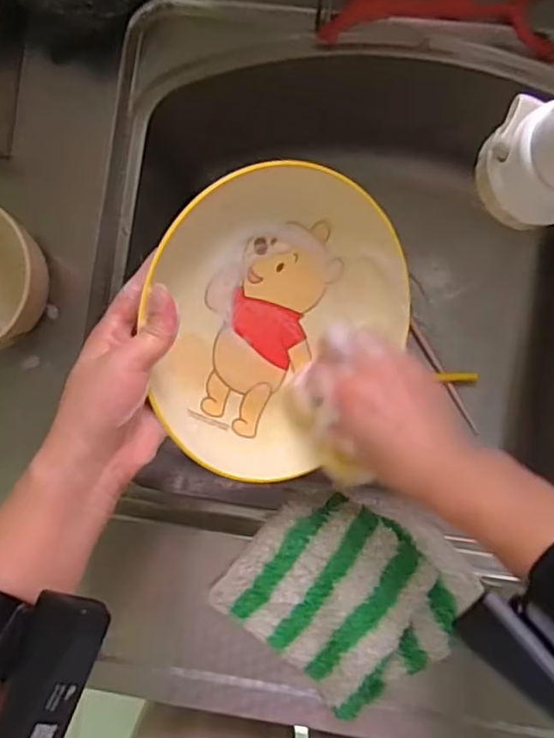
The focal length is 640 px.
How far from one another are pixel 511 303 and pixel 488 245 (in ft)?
0.202

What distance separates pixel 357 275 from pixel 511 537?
0.207 m

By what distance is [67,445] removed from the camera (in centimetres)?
32.3

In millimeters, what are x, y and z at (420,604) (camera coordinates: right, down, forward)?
(101, 166, 454)

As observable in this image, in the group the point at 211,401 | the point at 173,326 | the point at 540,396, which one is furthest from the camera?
the point at 540,396

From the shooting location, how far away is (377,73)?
0.772 metres

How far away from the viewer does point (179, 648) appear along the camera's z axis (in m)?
0.660

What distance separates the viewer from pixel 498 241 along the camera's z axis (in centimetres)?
63.8

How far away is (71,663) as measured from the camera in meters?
0.287

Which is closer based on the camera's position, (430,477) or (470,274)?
(430,477)

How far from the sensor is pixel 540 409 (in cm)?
62.4

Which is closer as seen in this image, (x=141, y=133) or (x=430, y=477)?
(x=430, y=477)

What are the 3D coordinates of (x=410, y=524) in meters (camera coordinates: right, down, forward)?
(0.105, 0.123, 0.510)

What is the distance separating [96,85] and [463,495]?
451mm

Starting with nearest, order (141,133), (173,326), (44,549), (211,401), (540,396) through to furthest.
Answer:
(44,549) → (173,326) → (211,401) → (141,133) → (540,396)

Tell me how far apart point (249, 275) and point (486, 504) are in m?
0.202

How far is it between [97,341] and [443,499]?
21.6cm

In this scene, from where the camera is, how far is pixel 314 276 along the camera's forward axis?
1.489 ft

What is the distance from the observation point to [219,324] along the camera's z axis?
419mm

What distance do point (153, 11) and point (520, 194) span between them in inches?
13.02

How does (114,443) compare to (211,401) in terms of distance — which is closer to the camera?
(114,443)

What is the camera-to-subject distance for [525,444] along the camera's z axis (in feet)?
2.070

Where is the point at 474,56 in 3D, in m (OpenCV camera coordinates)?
(0.151, -0.240, 0.498)
